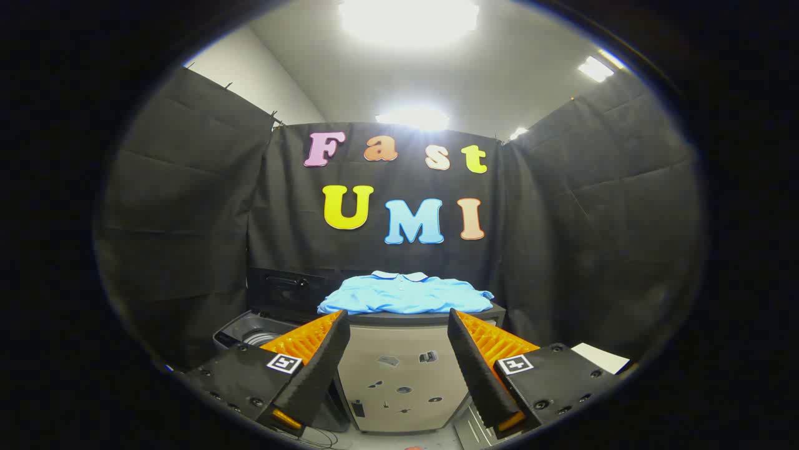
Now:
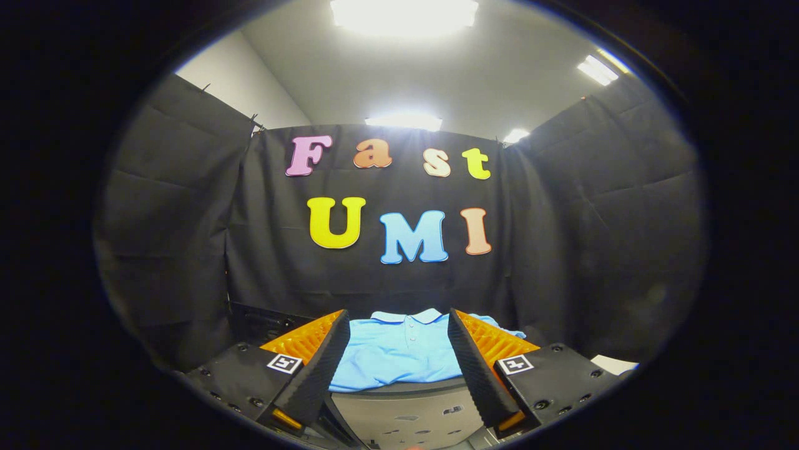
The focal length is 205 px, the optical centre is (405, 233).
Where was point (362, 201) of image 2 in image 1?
[370, 189]
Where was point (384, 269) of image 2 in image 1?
[387, 248]
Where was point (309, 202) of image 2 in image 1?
[324, 189]
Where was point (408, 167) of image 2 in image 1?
[412, 161]
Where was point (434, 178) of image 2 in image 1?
[434, 171]
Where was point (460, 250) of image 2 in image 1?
[455, 235]
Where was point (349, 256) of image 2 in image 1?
[357, 236]
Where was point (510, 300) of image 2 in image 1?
[501, 284]
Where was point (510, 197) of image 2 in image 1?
[505, 189]
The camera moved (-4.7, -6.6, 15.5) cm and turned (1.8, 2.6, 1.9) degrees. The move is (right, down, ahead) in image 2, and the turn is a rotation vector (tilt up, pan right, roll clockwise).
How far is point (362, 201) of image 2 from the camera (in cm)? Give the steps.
In image 1: (370, 189)
Lens distortion: small
Without the rotation = (370, 189) rotated by (-1.8, -2.6, -1.9) degrees = (359, 197)
Parallax in y = 197 - 201 = -4 px, too small to triangulate
Depth by eye ≈ 109.8 cm
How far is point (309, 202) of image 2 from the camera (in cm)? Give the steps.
In image 1: (324, 189)
Lens distortion: too large to triangulate
Depth by eye ≈ 104.4 cm
